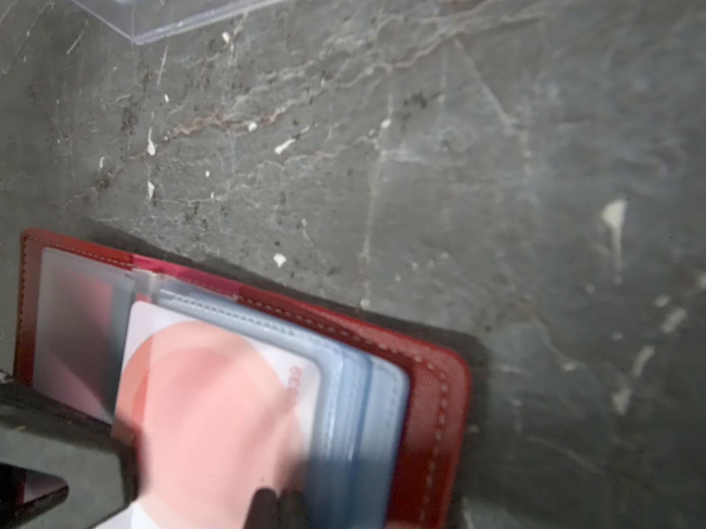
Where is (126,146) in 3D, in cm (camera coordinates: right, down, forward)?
(-7.6, -3.7, 13.6)

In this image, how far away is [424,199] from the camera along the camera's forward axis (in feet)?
0.297

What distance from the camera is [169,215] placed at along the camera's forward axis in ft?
0.415

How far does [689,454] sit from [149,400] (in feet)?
0.358

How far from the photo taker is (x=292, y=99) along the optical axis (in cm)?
10.5

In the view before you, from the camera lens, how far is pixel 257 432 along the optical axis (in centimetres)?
9.7

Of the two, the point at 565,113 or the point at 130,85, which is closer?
the point at 565,113

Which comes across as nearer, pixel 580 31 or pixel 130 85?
pixel 580 31

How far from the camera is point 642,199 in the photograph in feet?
0.247

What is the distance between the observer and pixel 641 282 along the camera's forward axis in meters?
0.076

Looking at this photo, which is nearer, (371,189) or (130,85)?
(371,189)

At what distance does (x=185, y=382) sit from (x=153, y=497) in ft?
0.106

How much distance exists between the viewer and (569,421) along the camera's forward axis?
80 mm

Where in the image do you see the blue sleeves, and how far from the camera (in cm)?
[357, 410], 8.8 cm

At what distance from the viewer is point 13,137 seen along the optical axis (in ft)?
0.579

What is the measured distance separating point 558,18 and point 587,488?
0.072 meters

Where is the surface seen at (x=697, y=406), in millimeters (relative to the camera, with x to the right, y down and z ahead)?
(48, 19, 73)

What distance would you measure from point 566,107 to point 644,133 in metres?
0.011
